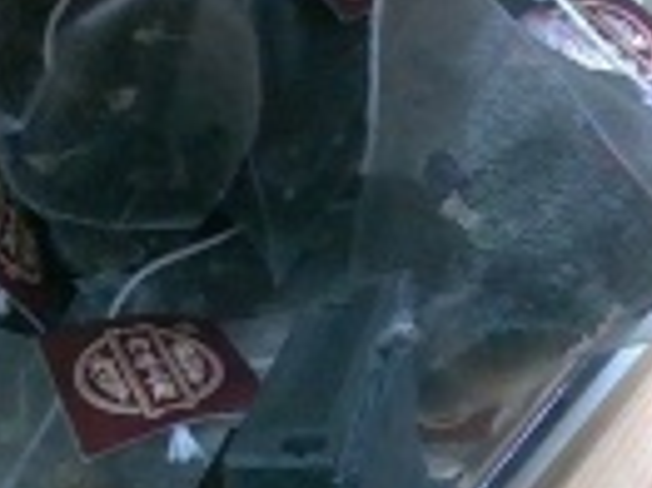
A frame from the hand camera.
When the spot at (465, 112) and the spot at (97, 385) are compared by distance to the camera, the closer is the spot at (97, 385).
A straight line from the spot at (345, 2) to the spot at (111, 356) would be 0.054 meters long.
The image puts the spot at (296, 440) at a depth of 0.078 meters.
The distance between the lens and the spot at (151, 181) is 0.134 meters.
